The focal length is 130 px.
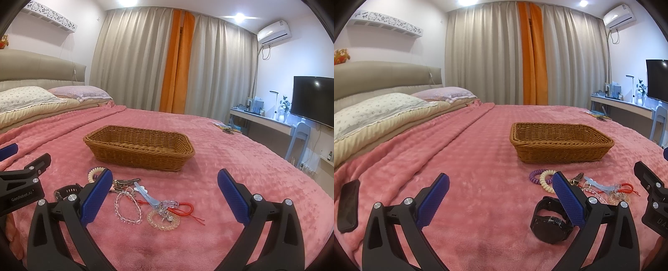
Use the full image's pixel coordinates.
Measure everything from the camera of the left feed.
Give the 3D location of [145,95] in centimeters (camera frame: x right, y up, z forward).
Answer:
(-34.5, 66.5, 205.3)

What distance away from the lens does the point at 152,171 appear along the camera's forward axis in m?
0.311

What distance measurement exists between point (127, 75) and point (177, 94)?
92.0 centimetres

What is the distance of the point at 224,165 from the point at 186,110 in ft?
6.161

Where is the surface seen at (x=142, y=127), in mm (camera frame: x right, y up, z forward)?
(-132, 43, 702)

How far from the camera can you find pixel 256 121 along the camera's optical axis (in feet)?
4.453

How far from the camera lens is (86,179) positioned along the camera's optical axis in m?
0.229

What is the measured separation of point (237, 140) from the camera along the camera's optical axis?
717 millimetres

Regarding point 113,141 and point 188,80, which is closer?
point 113,141

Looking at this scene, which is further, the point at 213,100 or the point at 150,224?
the point at 213,100

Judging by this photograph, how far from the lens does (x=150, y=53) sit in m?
1.856

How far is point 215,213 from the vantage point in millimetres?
186

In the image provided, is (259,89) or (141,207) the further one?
(259,89)

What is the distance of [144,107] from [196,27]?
1859mm

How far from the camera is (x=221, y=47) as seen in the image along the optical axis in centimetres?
181.9

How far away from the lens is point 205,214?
18.6 cm

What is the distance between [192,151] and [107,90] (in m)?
2.220
